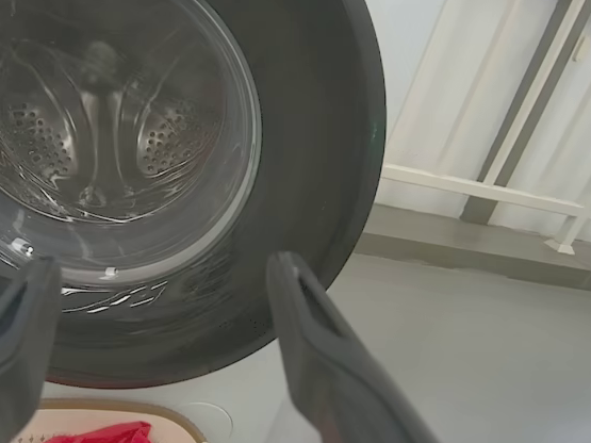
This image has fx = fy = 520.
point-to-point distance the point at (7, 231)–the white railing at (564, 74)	167.9 cm.
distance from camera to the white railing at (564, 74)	169.4 cm.
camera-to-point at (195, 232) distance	51.5 cm.
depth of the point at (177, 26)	42.7 cm.
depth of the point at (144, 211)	52.4 cm.
